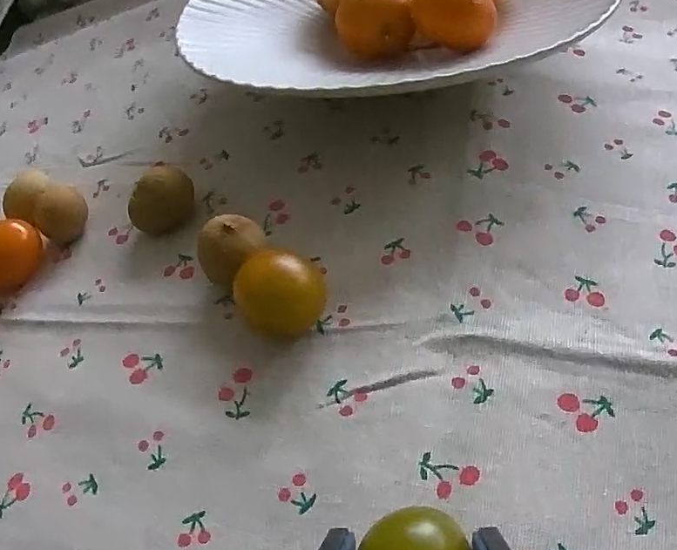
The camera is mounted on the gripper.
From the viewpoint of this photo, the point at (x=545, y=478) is 17.1 cm away.
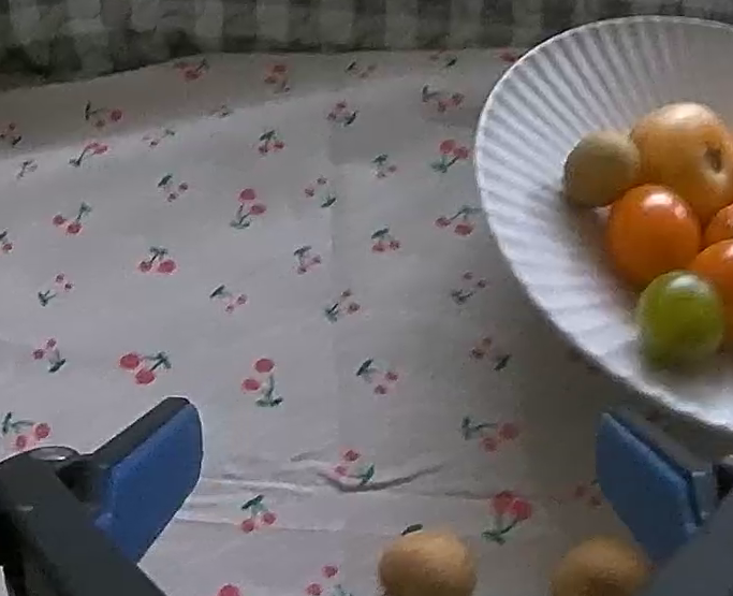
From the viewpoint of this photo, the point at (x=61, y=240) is 29.9 cm away.
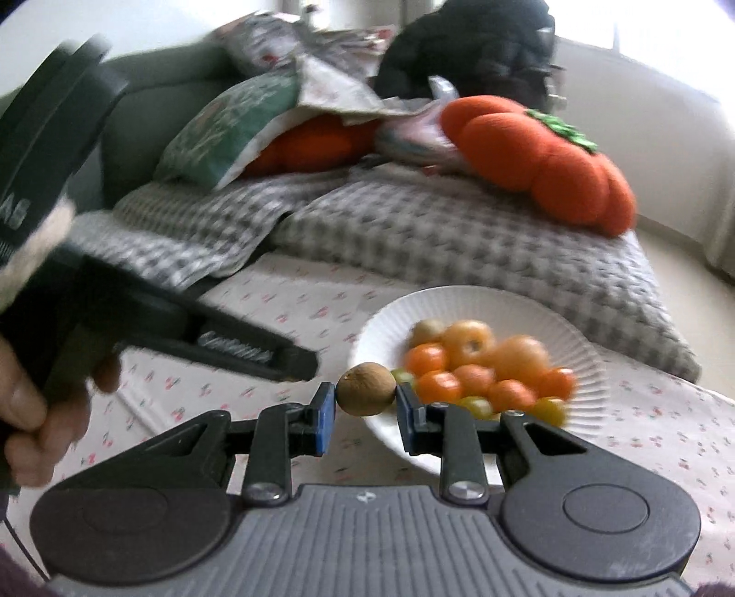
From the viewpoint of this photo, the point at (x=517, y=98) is 77.8 cm away.
